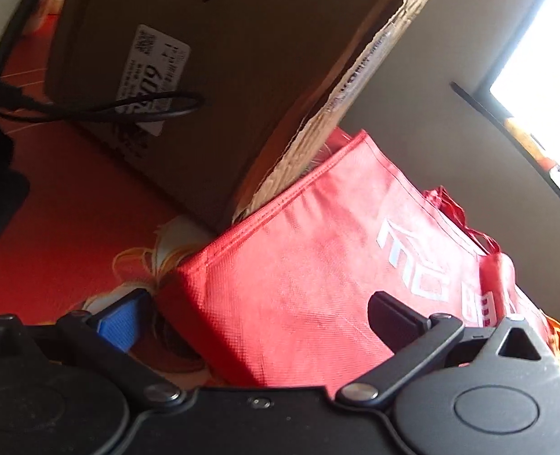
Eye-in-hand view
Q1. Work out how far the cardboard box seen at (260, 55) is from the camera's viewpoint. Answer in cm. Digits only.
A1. 14.8

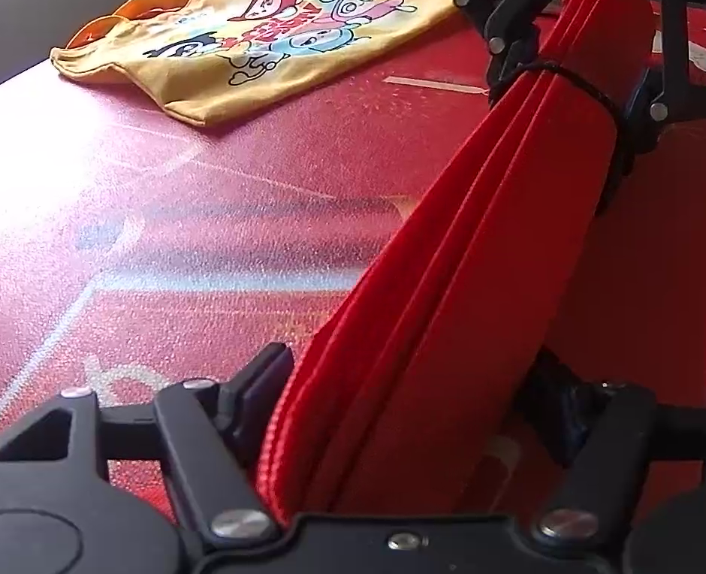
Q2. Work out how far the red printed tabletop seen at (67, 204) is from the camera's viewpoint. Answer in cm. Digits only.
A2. 29.4

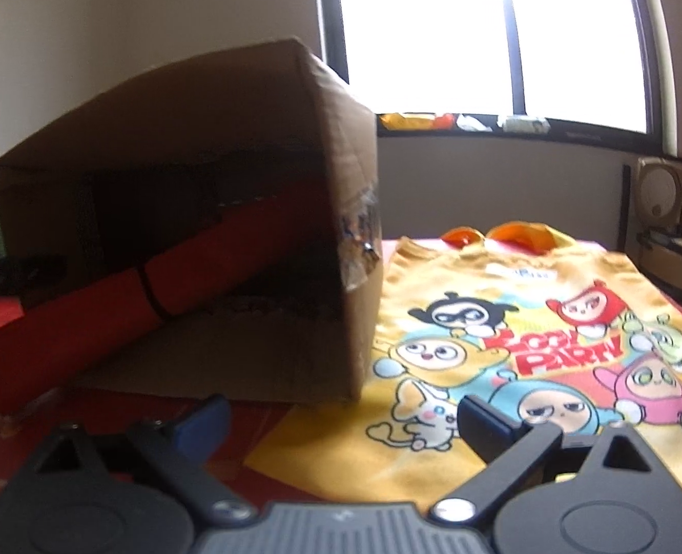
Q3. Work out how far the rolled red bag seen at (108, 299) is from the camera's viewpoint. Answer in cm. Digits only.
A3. 24.1

